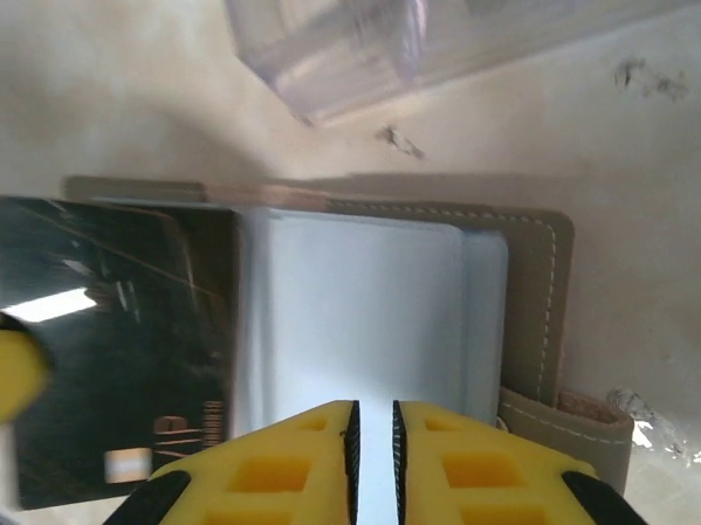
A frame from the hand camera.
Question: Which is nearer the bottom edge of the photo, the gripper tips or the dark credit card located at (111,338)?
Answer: The gripper tips are closer to the bottom edge than the dark credit card located at (111,338).

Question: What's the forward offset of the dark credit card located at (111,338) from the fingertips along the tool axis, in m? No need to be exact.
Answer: The dark credit card located at (111,338): 0.03 m.

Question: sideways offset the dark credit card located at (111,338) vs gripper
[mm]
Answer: Estimate: 68 mm to the left.

